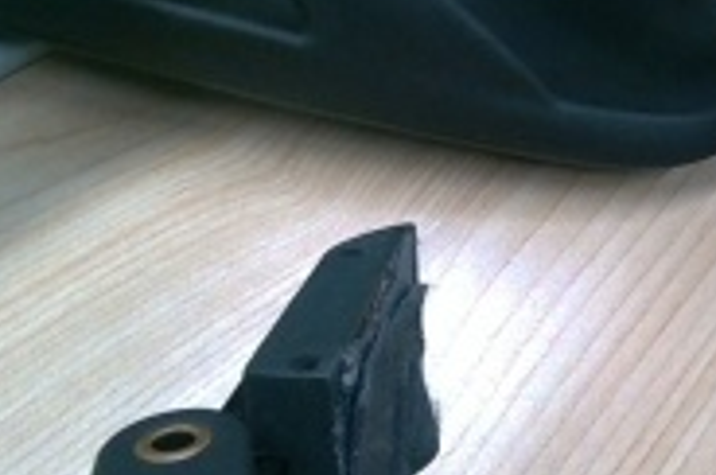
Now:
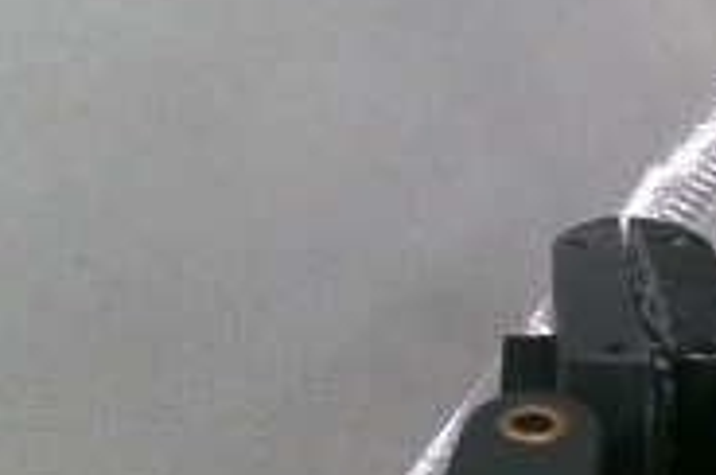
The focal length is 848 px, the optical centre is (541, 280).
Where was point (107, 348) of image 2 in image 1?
out of view
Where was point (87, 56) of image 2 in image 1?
out of view
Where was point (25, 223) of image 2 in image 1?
out of view
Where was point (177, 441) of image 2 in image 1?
out of view
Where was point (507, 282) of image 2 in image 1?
out of view
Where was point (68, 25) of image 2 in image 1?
out of view
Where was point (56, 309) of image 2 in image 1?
out of view
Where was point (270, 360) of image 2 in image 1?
out of view
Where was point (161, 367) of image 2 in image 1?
out of view
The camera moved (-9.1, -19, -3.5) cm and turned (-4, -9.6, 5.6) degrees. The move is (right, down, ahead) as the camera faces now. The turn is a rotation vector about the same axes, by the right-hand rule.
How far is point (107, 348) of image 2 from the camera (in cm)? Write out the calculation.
In image 1: out of view, so can't triangulate
Estimated depth ≈ 11.1 cm
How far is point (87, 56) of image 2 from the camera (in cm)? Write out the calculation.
In image 1: out of view, so can't triangulate
Estimated depth ≈ 13.4 cm
